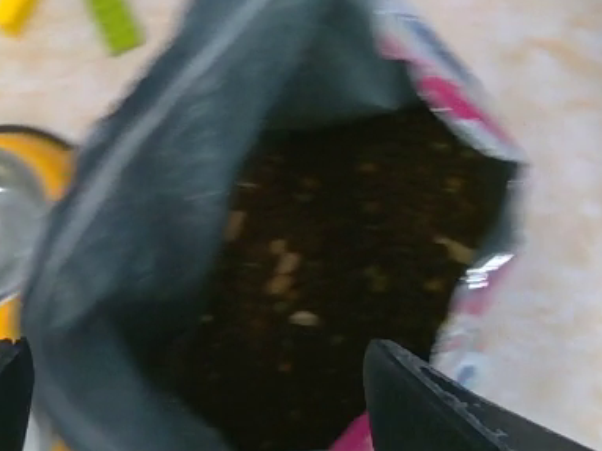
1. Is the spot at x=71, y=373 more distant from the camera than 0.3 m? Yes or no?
no
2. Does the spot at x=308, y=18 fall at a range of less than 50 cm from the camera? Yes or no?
yes
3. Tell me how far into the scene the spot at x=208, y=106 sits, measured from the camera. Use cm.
25.5 cm
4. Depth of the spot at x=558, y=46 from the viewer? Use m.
0.576 m
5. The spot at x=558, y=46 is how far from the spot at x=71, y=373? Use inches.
19.4 in
